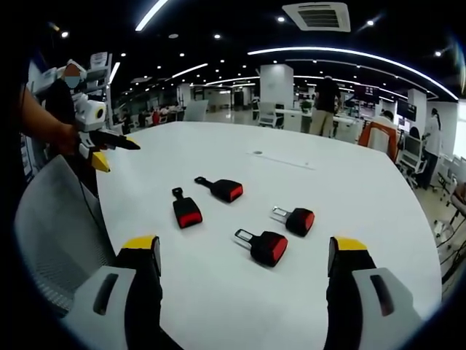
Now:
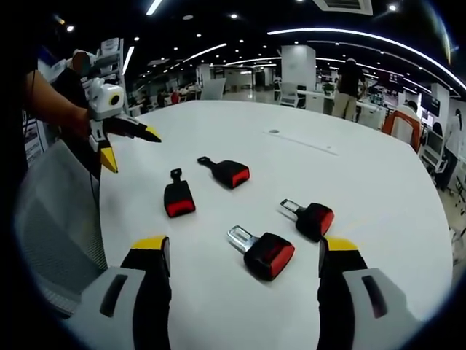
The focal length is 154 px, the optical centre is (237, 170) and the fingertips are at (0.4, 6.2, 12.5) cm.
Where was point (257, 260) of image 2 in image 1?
[261, 250]
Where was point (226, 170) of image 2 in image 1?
[223, 188]
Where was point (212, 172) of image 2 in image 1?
[210, 190]
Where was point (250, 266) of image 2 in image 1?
[256, 257]
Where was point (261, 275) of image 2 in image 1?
[265, 262]
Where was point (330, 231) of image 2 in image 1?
[313, 228]
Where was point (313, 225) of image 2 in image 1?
[299, 224]
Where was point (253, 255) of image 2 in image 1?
[257, 247]
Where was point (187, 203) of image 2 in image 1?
[196, 214]
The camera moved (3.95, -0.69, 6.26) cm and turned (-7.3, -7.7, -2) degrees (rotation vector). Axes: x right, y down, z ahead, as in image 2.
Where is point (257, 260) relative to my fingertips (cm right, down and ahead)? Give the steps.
In image 1: (261, 250)
Lens distortion: noticeable, but triangulation still works here
With the camera's turn undone = (261, 250) rotated by (7.3, 7.7, 2) degrees = (278, 229)
Parallax in y = 229 - 260 = -31 px
Pixels from centre = 229 - 170 = 59 px
Depth = (focal length × move down - pixels from centre × move ahead) / parallax = (154 × (-0.69) - 59 × 6.26) / (-31) = (-106.26 - 369.34) / (-31) = -475.6 / (-31) = 15.3 cm
Right of the camera ≈ 2.2 cm
Down from the camera ≈ 10.2 cm
From the fingertips = (right, down, depth) - fingertips = (2.2, 10.2, 15.3) - (0.4, 6.2, 12.5) = (1.8, 4.0, 2.8) cm
If I closed now, would that point be between the fingertips? no
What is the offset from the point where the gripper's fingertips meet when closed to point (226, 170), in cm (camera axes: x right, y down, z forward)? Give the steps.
In image 1: (223, 188)
Lens distortion: small
With the camera's turn undone = (223, 188) rotated by (7.3, 7.7, 2) degrees = (244, 168)
Parallax in x = 244 - 226 = 18 px
Pixels from centre = 244 - 237 = 7 px
Depth = (focal length × move right - pixels from centre × move ahead) / parallax = (154 × 3.95 - 7 × 6.26) / 18 = (608.3 - 43.82) / 18 = 564.48 / 18 = 31.4 cm
Right of the camera = (x - centre x) × depth / focal length = (226 - 237) × 31.4 / 154 = -2.2 cm
Down from the camera = (y - centre y) × depth / focal length = (170 - 170) × 31.4 / 154 = 0.0 cm
From the fingertips = (right, down, depth) - fingertips = (-2.2, 0.0, 31.4) - (0.4, 6.2, 12.5) = (-2.6, -6.2, 18.9) cm
If I closed now, would that point be between the fingertips? no
